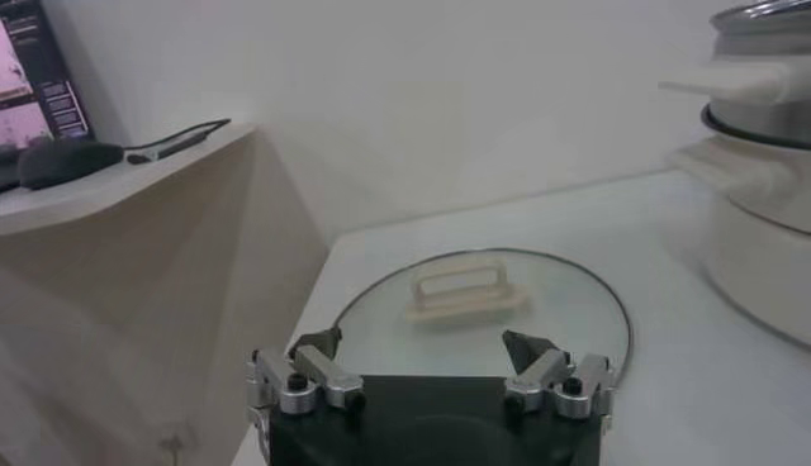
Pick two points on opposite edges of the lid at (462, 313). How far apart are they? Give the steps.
Real size ≈ 28.4 cm
Endpoints: (342, 313), (626, 313)
Size in the image = 626 - 342 = 284 px
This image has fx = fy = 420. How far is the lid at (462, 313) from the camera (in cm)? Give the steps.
Distance from the camera = focal length * real size / size in the image = 420 * 28.4 / 284 = 42.0 cm
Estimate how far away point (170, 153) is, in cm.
41.8
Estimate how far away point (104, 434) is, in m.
0.896
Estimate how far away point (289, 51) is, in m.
0.575
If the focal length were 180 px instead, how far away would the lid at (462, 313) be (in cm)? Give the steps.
Distance from the camera = focal length * real size / size in the image = 180 * 28.4 / 284 = 18.0 cm
